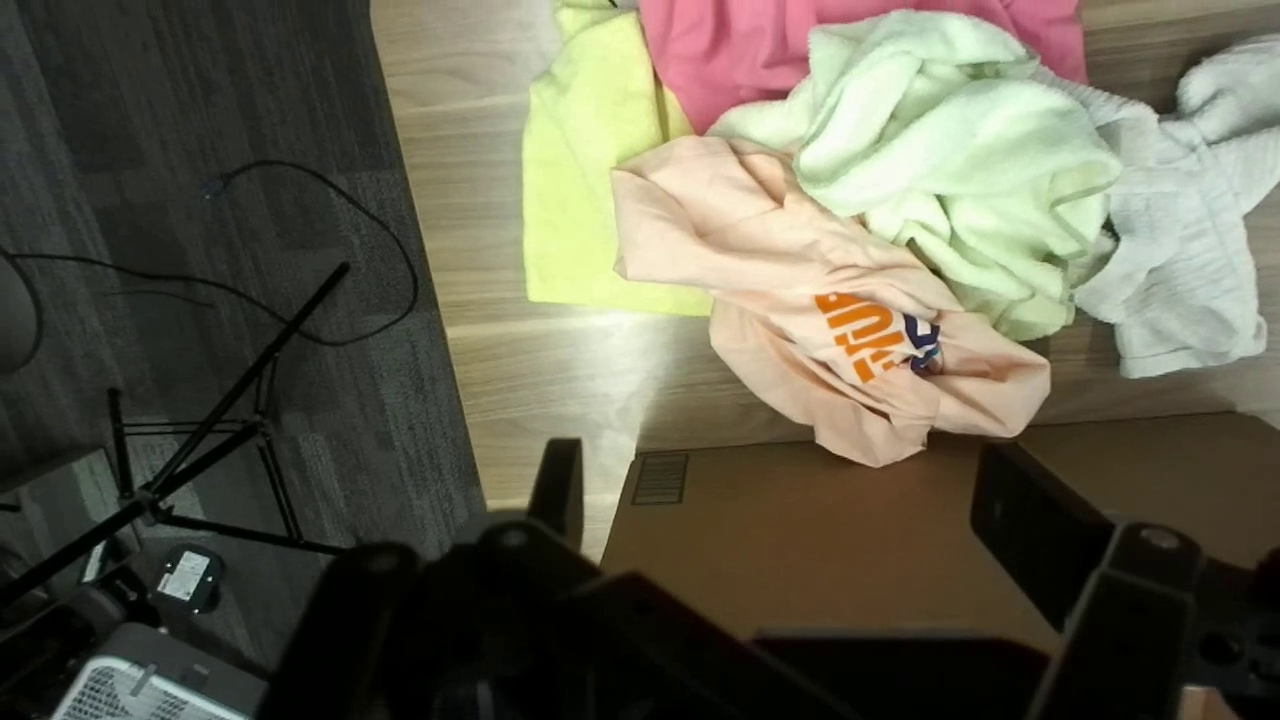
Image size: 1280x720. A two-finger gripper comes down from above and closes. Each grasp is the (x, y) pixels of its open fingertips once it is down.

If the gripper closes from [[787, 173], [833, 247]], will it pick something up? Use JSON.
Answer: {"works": false, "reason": "slips"}

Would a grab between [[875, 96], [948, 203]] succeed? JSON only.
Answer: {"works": true}

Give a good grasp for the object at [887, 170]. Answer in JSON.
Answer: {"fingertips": [[887, 109], [928, 197]]}

